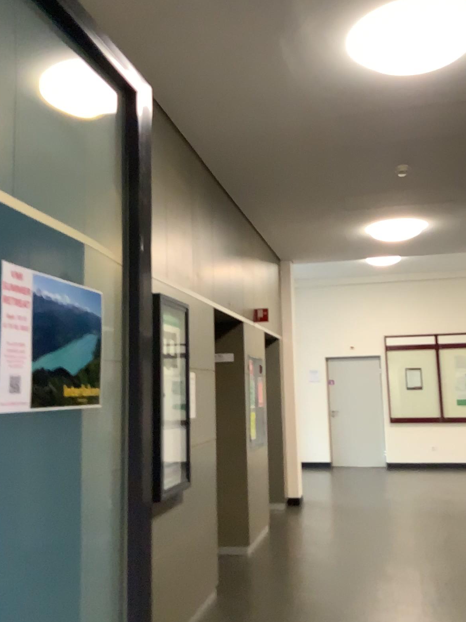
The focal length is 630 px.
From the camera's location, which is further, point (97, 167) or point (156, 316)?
point (156, 316)

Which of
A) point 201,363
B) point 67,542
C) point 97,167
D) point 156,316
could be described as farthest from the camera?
point 201,363

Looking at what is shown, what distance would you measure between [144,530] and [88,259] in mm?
749

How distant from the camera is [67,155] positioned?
1.59 metres

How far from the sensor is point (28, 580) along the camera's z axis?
130 centimetres

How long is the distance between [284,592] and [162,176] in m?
2.92

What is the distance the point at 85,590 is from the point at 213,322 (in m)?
3.40

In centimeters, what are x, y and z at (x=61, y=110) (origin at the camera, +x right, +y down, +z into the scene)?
(-67, -78, 248)

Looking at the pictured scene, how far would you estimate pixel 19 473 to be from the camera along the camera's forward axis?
1284 millimetres

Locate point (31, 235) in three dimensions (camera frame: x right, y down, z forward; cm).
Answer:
(-43, -16, 137)

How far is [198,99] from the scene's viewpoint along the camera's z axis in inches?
142

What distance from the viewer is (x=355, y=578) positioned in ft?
15.1

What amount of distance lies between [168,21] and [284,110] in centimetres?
108

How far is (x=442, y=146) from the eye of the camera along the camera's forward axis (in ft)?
14.2

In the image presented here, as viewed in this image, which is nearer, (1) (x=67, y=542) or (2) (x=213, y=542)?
(1) (x=67, y=542)

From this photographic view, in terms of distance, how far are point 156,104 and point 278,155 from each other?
114 cm

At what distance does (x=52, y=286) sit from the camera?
1.43 metres

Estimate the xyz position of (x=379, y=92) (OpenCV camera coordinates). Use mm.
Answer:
(830, -1232, 3530)

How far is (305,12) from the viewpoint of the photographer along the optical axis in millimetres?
2802

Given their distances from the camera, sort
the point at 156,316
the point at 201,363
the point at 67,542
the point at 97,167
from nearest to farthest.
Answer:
1. the point at 67,542
2. the point at 97,167
3. the point at 156,316
4. the point at 201,363

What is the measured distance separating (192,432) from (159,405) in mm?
1127

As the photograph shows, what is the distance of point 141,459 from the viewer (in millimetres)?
1756

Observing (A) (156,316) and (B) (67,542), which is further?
(A) (156,316)
